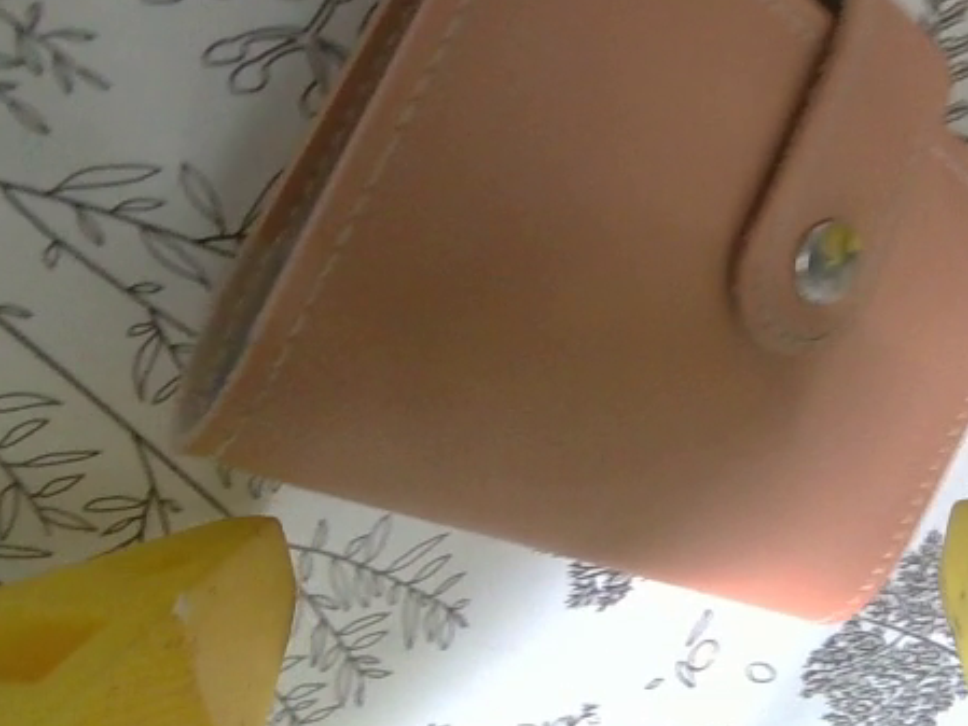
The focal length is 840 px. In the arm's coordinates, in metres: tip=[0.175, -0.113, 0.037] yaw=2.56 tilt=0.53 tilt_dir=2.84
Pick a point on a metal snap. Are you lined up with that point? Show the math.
Metal snap: at (828, 259)
Spot straight below the gripper: (589, 520)
Error right in the image ≈ 0.029 m
Error up in the image ≈ 0.029 m
Image right, in the arm's axes = (cos(yaw), sin(yaw)) = (cos(2.56), sin(2.56)) = (-0.836, 0.549)
Image up, in the arm's axes = (-sin(yaw), cos(yaw)) = (-0.549, -0.836)
Move = error right × image right + error up × image up = 0.029 × (-0.836, 0.549) + 0.029 × (-0.549, -0.836) = (-0.040, -0.008) m
Target = tip + move = (0.175, -0.113) + (-0.040, -0.008) = (0.135, -0.121) m
Distance to move = √((-0.040)² + (-0.008)²) = 0.041 m
Lined up (within 0.02 m)? 0.041 ≥ 0.02, so no
